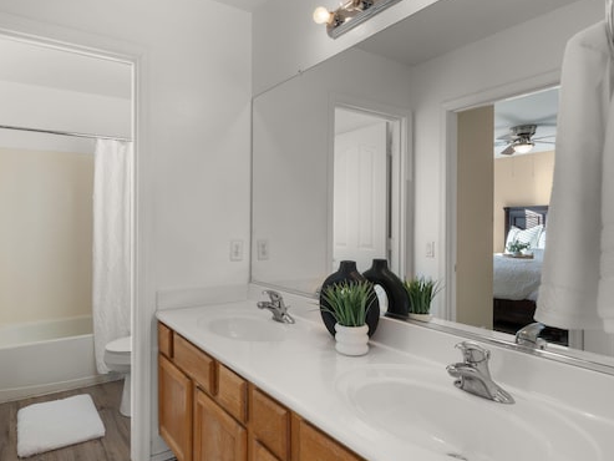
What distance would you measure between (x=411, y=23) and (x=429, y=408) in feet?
4.06

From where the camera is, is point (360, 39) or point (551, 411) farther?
point (360, 39)

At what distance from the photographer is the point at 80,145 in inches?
135

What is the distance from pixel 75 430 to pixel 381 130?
7.58 feet

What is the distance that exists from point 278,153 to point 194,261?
2.33 feet

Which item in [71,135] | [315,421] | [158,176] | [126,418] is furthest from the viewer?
[71,135]

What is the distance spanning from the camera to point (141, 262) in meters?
1.93

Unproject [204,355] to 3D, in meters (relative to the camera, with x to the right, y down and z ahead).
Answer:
(-0.38, 0.46, 1.50)

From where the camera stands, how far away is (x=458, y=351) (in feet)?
4.22

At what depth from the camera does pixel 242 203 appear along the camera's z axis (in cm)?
226

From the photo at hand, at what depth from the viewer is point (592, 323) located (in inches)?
26.3

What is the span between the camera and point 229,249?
2.22m

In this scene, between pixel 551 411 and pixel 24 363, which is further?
pixel 24 363

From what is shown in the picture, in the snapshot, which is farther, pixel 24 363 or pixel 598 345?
pixel 24 363

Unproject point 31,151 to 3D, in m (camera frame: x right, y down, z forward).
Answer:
(-2.28, -0.65, 3.24)

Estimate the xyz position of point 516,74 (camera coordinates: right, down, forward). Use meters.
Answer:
(0.57, -0.43, 1.17)

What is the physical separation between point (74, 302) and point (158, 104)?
2.29m

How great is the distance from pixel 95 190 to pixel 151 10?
176 cm

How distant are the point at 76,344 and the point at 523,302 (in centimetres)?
292

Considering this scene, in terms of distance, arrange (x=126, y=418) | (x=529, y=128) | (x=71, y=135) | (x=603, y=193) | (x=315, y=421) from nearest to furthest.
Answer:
(x=603, y=193)
(x=315, y=421)
(x=529, y=128)
(x=126, y=418)
(x=71, y=135)

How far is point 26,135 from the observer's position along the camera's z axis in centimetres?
320

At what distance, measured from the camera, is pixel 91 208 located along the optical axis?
3519 mm

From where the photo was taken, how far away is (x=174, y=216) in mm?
2031
